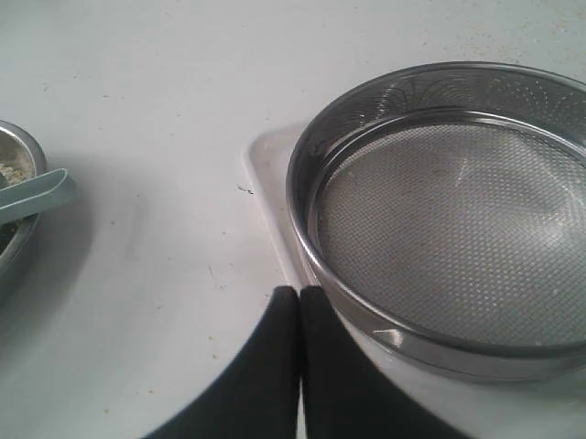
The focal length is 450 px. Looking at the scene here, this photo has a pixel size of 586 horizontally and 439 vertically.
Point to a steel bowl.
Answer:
(36, 156)

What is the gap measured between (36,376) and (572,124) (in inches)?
13.77

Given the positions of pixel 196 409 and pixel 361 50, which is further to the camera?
pixel 361 50

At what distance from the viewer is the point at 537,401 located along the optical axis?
0.214 m

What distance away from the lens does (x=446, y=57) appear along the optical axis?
16.99 inches

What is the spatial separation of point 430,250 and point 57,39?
0.471 m

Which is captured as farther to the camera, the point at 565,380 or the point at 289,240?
the point at 289,240

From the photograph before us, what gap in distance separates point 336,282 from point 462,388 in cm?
8.0

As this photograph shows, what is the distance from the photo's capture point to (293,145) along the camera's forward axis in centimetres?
35.4

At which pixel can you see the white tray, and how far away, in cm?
(267, 175), 33.2 cm

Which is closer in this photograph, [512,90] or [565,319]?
[565,319]

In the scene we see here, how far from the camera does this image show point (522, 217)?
0.936 feet

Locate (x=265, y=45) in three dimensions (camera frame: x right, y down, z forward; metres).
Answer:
(-0.027, -0.161, 0.472)

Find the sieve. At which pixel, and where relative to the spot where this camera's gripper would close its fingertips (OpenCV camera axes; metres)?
(449, 206), offset (0.101, -0.027, 0.176)

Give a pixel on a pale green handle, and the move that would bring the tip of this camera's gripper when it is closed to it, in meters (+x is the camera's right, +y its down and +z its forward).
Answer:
[37, 194], offset (-0.145, -0.035, 0.138)

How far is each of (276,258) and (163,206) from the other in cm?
9.5

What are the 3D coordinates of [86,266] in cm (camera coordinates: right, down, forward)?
(-13.0, 4.3, 28.7)

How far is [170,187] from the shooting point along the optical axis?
1.091 feet

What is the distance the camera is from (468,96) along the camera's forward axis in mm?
321

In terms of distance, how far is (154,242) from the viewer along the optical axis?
0.975ft

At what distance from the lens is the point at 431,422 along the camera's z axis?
6.2cm
